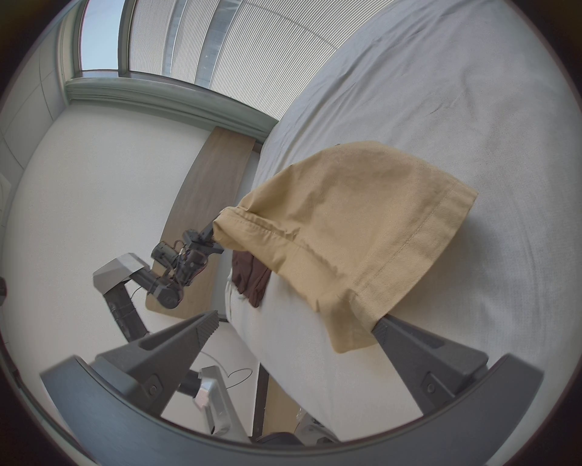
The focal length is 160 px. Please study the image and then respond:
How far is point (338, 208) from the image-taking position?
188mm

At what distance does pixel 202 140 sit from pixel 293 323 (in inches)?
59.45

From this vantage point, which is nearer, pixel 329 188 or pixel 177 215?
pixel 329 188

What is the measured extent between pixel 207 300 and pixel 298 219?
87.9 cm

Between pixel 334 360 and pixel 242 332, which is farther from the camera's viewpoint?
pixel 242 332

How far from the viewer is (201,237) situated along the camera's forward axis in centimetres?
34.0

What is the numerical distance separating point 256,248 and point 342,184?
0.559 ft

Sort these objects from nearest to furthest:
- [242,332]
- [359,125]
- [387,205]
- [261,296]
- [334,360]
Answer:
[387,205] < [334,360] < [359,125] < [261,296] < [242,332]

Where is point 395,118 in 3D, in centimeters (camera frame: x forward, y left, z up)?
(19.3, -17.3, 18.9)

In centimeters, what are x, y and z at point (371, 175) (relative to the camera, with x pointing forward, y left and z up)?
(14.4, -8.3, 5.9)

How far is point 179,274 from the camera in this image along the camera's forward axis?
0.325m

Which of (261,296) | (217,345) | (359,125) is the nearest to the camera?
(359,125)

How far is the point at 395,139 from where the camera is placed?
19.0 cm

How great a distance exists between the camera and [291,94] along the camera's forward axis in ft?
3.216

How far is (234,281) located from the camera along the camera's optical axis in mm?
542

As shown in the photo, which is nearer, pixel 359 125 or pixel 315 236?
pixel 315 236

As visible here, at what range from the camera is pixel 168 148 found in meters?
0.971

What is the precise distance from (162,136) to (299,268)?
5.162 feet

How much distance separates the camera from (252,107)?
1.088 metres

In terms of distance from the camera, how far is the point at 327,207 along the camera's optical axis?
0.676ft

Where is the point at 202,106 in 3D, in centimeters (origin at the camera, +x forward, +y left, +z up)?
(92.9, 69.6, 100.2)

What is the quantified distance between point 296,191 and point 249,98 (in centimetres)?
131.3

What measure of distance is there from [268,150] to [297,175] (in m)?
0.922
